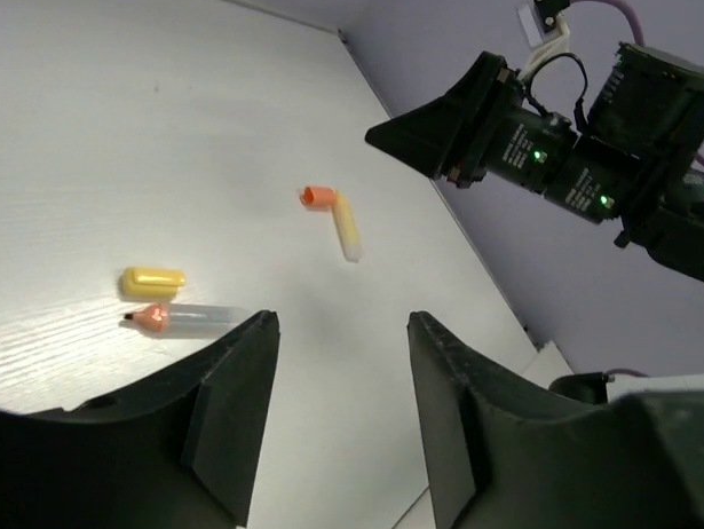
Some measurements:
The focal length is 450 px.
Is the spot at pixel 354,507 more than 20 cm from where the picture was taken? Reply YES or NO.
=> YES
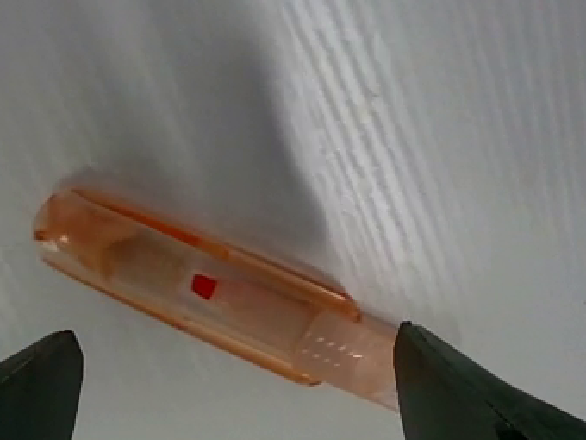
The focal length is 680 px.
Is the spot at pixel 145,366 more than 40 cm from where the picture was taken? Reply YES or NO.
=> NO
